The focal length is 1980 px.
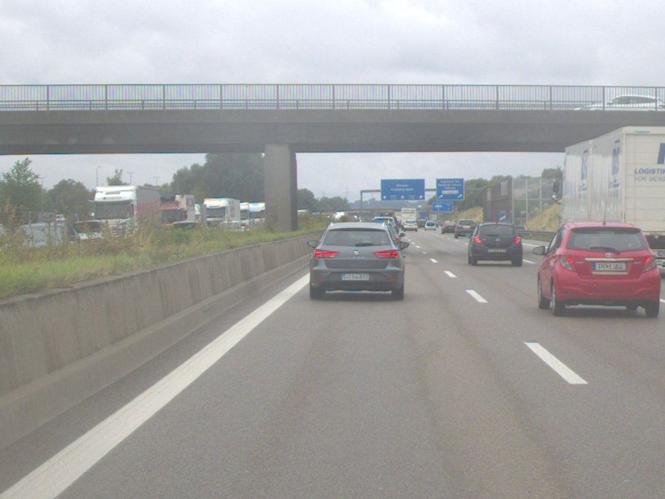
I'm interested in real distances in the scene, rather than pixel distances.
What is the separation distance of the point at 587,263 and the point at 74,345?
48.4 feet

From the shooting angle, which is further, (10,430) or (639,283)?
(639,283)

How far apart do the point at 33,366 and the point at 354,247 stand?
66.0ft

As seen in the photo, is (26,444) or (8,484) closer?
(8,484)

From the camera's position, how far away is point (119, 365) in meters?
17.5

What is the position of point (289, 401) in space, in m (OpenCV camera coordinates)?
(-0.37, 1.30, 17.10)

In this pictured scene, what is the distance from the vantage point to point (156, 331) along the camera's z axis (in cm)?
2080

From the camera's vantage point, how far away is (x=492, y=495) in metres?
11.1

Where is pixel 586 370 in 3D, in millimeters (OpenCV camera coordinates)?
(2636, 1244, 20418)

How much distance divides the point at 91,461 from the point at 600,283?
1726 cm

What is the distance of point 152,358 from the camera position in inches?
783

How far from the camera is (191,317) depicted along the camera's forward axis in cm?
2404

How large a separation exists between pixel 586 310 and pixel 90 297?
1373 cm

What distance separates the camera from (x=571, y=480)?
39.1 feet

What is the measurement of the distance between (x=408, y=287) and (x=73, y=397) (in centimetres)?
1913

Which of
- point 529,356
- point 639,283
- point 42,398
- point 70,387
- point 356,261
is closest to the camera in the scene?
point 42,398

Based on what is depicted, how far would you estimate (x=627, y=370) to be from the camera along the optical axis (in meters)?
20.4

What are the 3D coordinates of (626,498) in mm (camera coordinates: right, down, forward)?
(1644, 1382, 11015)

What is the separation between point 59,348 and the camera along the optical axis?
15021mm

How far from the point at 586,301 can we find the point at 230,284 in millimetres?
5349

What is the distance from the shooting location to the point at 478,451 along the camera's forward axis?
43.8 ft

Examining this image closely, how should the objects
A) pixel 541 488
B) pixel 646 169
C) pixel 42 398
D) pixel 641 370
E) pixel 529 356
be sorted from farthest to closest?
pixel 646 169 → pixel 529 356 → pixel 641 370 → pixel 42 398 → pixel 541 488

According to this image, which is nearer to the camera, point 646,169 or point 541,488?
point 541,488
